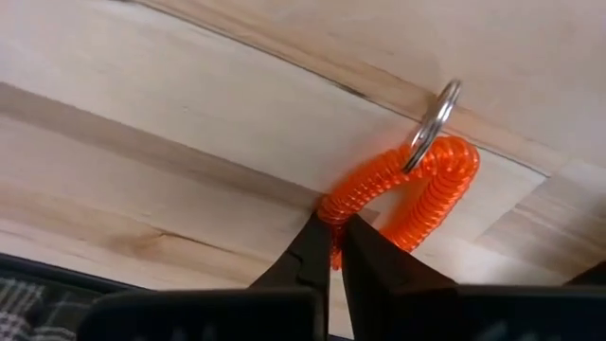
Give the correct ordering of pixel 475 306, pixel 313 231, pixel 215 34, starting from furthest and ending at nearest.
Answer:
pixel 313 231 > pixel 215 34 > pixel 475 306

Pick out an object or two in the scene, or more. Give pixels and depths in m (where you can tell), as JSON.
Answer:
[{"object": "metal ring", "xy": [430, 123]}, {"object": "orange spring keychain", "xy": [426, 194], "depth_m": 0.088}]

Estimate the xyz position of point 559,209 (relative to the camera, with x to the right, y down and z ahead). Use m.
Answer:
(0.073, 0.011, 0.088)

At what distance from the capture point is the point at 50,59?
0.225 ft

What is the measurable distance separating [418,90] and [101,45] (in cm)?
7.1

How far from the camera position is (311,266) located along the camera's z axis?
0.222 feet

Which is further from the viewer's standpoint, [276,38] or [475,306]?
[276,38]

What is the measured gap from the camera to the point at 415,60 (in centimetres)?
6.7

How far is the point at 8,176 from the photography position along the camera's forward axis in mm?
87

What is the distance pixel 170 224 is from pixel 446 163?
8.3 centimetres

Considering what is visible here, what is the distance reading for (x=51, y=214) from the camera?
0.095m

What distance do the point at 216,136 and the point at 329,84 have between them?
0.032m

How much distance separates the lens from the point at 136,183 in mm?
88

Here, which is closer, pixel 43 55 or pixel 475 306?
pixel 475 306

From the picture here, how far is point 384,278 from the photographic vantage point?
63mm

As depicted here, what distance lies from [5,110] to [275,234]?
0.077 metres

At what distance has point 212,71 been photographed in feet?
0.228

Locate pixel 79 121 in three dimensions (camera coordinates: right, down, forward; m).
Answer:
(-0.057, -0.013, 0.077)
